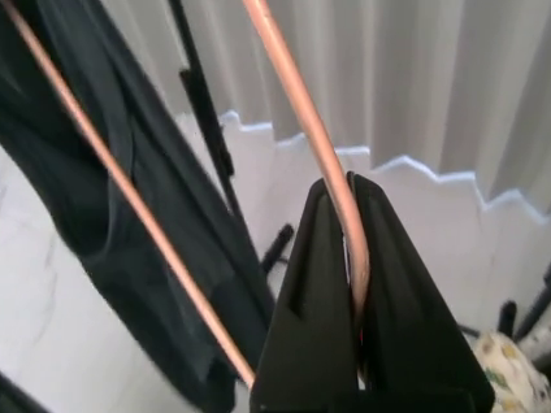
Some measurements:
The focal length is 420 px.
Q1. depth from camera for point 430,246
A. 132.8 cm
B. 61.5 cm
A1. A.

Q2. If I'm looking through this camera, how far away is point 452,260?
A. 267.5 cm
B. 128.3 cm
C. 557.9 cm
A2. B.

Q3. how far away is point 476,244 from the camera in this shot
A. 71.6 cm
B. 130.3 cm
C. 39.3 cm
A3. B.

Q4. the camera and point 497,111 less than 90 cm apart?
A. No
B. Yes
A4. A.

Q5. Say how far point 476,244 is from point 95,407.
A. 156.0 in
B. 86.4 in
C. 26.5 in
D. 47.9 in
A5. D.

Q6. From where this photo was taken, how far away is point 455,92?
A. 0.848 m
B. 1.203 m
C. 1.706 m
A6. B.

